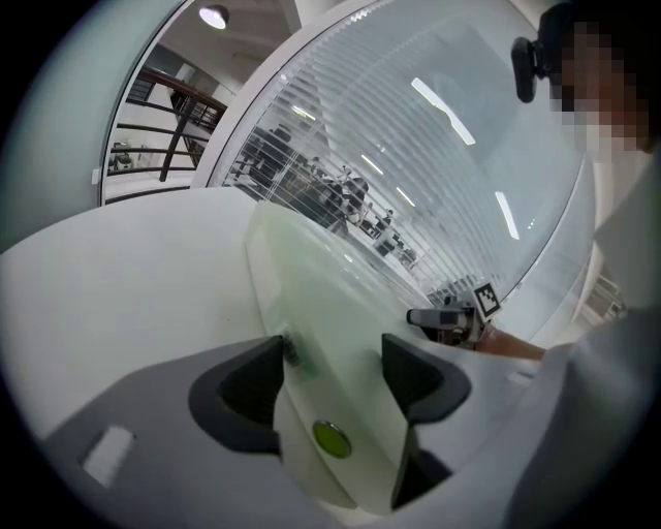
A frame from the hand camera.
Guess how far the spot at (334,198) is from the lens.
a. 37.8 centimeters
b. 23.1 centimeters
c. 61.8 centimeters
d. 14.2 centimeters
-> a
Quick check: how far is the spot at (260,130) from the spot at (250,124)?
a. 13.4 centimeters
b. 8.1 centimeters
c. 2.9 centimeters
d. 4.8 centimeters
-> c
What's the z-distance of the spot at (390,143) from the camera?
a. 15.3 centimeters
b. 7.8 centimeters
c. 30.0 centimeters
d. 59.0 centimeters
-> c
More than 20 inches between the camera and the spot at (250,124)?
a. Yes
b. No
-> b
